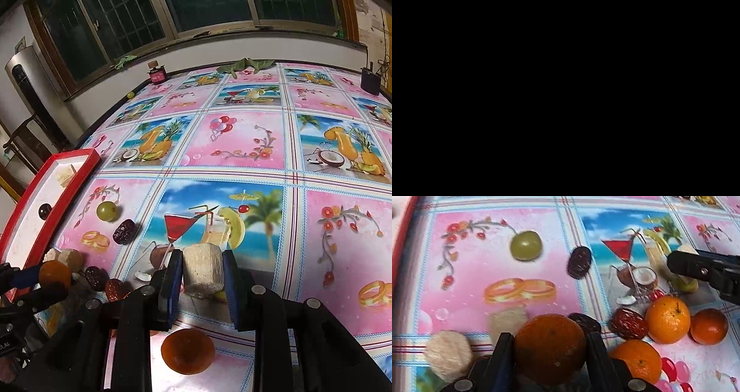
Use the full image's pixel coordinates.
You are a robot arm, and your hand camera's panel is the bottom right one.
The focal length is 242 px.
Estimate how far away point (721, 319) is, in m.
0.16
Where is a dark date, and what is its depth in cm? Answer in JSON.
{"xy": [579, 262], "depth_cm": 18.7}
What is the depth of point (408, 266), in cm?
18.1
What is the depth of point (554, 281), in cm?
19.2
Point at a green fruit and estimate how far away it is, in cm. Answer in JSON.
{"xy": [526, 245], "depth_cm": 18.8}
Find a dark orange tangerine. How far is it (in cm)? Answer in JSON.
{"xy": [550, 349], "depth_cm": 10.5}
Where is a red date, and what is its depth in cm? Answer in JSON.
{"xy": [628, 323], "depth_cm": 16.0}
